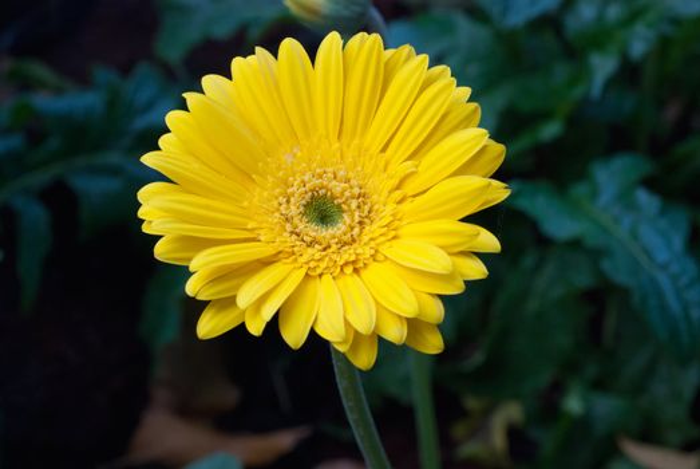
What distance separates the yellow petal at (328, 86) from the camera? [cm] Round it. Write numbers in words. Answer: thirty-six centimetres
In terms of depth, which comes first from the camera: the spot at (263, 18) or the flower center at (325, 208)? Answer: the flower center at (325, 208)
Calculate the distance from the yellow petal at (328, 86) to the flower center at (325, 208). [cm] Round it. Write numbers in words. Answer: four centimetres
Compare the depth of the spot at (220, 141) and the spot at (675, 303). Which is farther? Answer: the spot at (675, 303)
I want to know how far the spot at (479, 237) is from the camera. [cm] Round it. Write numbers in words. Answer: thirty-four centimetres
